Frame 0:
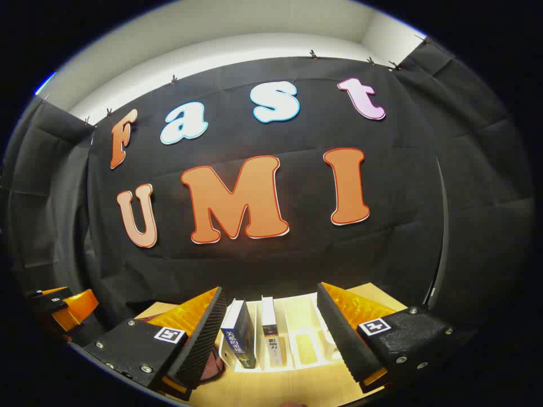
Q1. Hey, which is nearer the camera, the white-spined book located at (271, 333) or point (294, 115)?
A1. The white-spined book located at (271, 333)

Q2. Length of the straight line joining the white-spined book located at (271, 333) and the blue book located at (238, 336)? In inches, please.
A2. Around 2.8 inches

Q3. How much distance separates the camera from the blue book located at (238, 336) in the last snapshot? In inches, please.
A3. Around 11.4 inches

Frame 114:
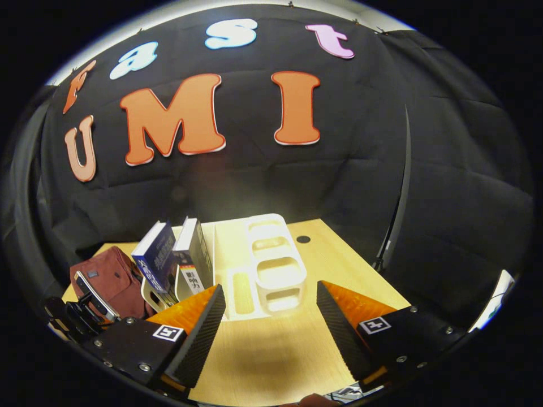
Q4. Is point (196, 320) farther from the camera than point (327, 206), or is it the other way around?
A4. Point (327, 206)

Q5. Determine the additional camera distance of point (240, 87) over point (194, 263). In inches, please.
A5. Around 6.4 inches

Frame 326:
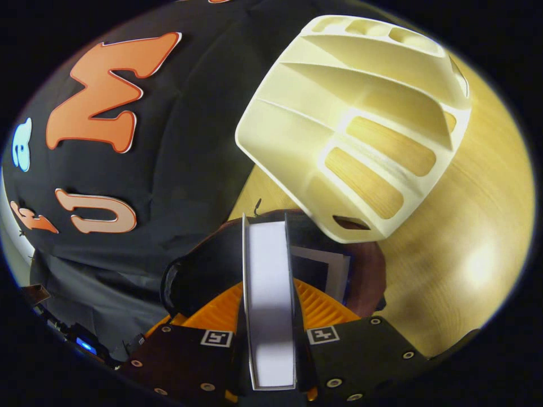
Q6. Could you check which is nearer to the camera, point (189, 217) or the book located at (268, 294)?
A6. The book located at (268, 294)

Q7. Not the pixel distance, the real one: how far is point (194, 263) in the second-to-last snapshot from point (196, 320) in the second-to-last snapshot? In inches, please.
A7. Around 9.7 inches

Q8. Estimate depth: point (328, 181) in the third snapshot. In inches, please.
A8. Around 12.5 inches

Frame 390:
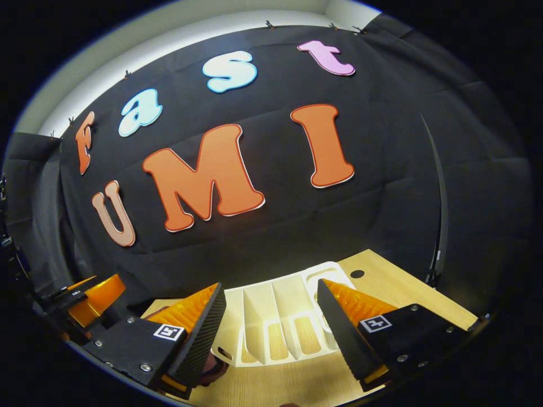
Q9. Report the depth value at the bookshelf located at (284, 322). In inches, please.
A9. Around 16.0 inches

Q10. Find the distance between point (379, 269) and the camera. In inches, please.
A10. Around 21.6 inches

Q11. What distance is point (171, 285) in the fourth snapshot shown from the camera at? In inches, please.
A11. Around 24.1 inches

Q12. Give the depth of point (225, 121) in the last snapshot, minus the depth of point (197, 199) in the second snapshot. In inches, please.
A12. -4.7 inches

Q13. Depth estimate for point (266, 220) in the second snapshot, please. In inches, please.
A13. Around 18.9 inches

